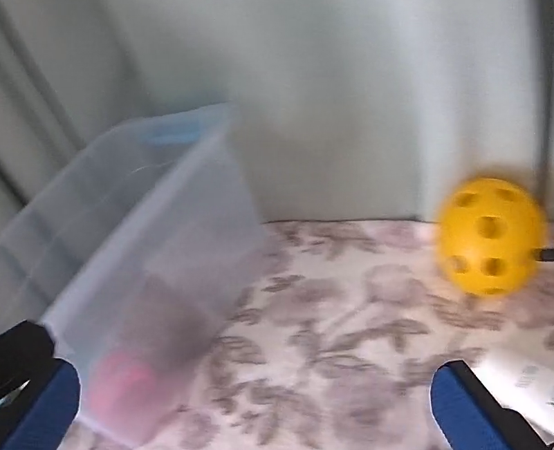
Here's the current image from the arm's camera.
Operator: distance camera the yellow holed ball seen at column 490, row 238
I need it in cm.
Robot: 26.7cm.
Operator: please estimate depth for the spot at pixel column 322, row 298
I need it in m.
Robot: 0.383m.
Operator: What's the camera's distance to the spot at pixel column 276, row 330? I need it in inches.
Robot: 14.7in.
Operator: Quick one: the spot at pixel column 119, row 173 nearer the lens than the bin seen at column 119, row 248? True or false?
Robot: False.
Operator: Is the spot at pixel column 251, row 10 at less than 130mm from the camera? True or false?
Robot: False.
